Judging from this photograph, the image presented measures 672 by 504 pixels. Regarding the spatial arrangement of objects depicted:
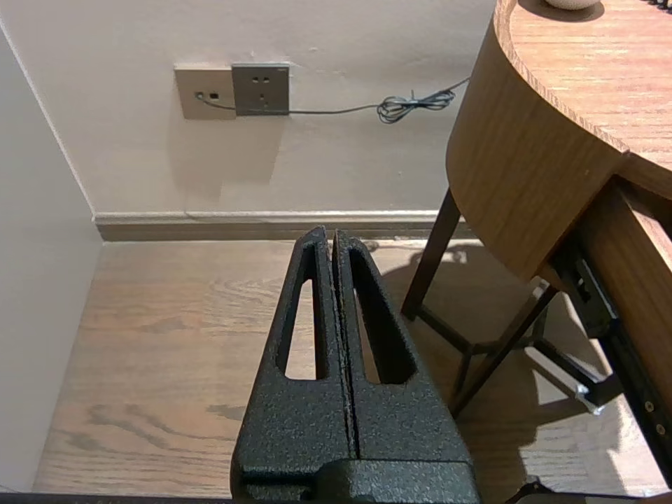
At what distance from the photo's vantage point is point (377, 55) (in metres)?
0.644

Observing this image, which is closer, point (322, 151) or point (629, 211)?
point (629, 211)

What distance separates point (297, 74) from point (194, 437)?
0.546 meters

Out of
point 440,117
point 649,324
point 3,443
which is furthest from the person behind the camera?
point 440,117

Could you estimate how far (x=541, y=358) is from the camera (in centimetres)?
80.2

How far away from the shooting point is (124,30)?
57.0 centimetres

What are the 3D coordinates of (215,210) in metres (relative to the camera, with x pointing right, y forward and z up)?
(-0.226, 0.842, 0.077)

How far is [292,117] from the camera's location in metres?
0.705

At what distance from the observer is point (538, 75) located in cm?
35.6

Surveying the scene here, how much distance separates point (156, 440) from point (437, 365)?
1.516 ft

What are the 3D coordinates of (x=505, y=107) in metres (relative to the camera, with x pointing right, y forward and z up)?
(0.128, 0.365, 0.110)

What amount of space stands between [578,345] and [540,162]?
1.909ft

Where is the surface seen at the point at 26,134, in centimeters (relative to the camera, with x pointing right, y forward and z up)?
(-42.4, 58.8, 16.2)

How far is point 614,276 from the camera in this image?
1.101ft

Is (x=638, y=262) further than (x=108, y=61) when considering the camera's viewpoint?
No

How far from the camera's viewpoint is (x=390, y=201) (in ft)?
2.871

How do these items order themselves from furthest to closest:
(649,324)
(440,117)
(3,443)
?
1. (440,117)
2. (3,443)
3. (649,324)

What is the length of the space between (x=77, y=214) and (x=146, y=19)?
35.0 cm

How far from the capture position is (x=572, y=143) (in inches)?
12.73

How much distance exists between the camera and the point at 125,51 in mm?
591

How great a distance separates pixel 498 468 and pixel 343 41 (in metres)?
0.639

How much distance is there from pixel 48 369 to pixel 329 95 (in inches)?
22.81
